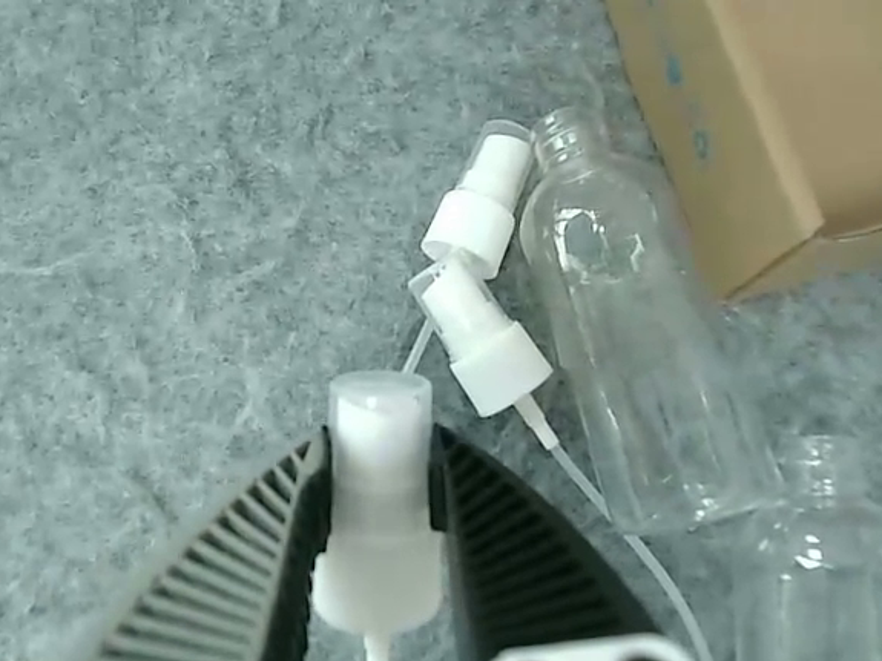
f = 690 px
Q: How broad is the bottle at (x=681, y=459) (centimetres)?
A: 4.7
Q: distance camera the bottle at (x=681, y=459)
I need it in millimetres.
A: 192
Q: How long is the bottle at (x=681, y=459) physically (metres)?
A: 0.134
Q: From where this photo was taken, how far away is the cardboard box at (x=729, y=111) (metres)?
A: 0.169
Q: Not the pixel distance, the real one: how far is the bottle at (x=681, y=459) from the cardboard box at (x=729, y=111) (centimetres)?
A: 9.1
